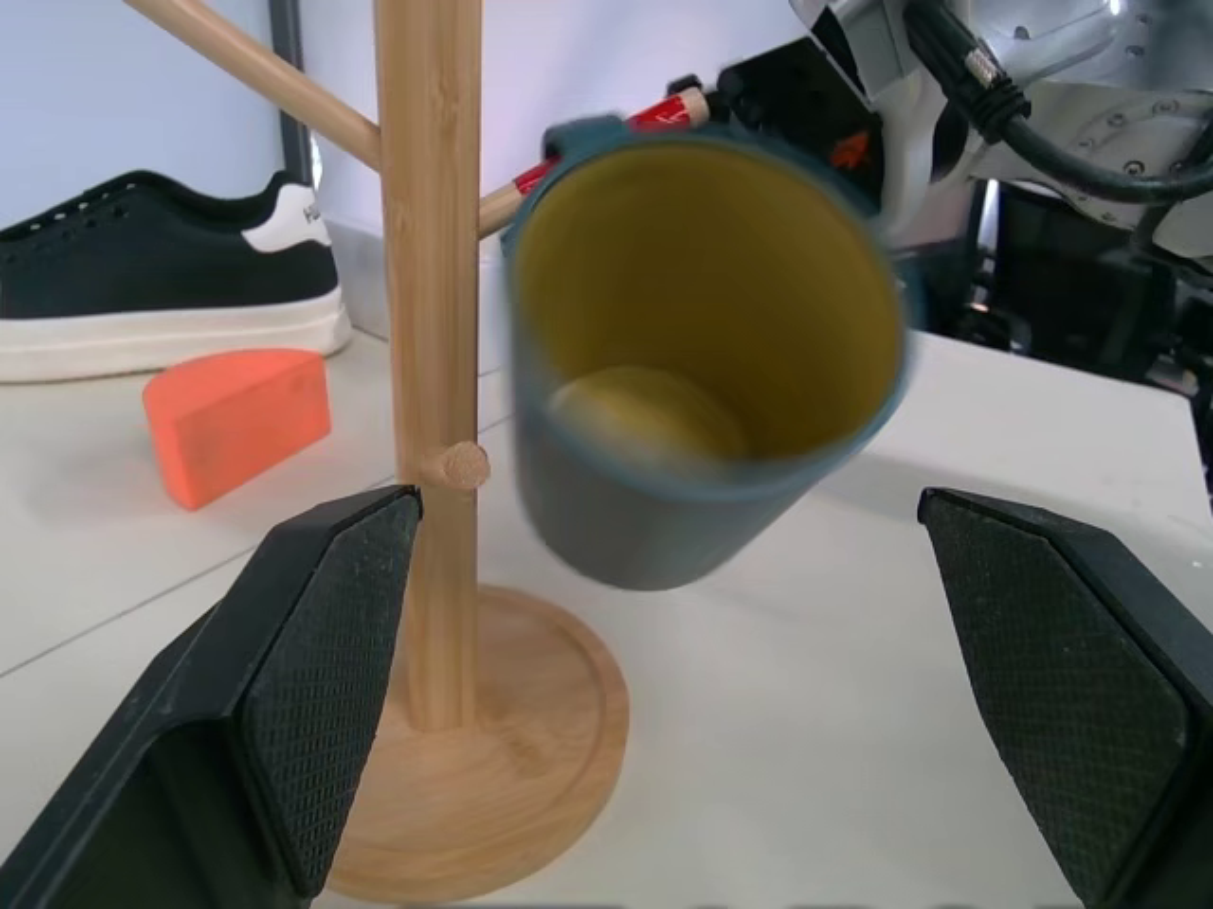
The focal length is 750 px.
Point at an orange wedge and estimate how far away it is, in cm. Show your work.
Pixel: (235, 419)
Edge pixels: (154, 445), (328, 398)
Apparent size = sqrt((328 - 154)^2 + (445 - 398)^2) = 180 px
Physical size: about 9.3 cm
Depth = focal length * physical size / apparent size = 750 * 9.3 / 180 = 38.8 cm
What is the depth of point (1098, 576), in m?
0.070
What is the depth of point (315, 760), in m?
0.068
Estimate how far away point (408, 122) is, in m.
0.150
